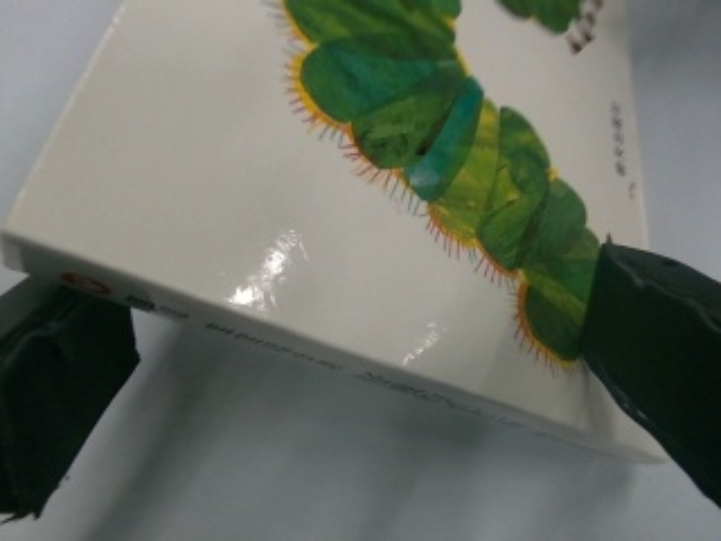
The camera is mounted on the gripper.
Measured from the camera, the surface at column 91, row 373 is seven centimetres away.
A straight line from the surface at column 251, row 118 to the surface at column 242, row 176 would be one centimetre long.
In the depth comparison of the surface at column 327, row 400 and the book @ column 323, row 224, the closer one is the book @ column 323, row 224.
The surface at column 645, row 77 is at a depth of seventeen centimetres.
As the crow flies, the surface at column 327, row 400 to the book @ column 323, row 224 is five centimetres.
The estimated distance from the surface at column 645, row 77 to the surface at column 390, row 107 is thirteen centimetres.
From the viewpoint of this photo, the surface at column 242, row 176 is seven centimetres away.
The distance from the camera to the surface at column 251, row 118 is eight centimetres.
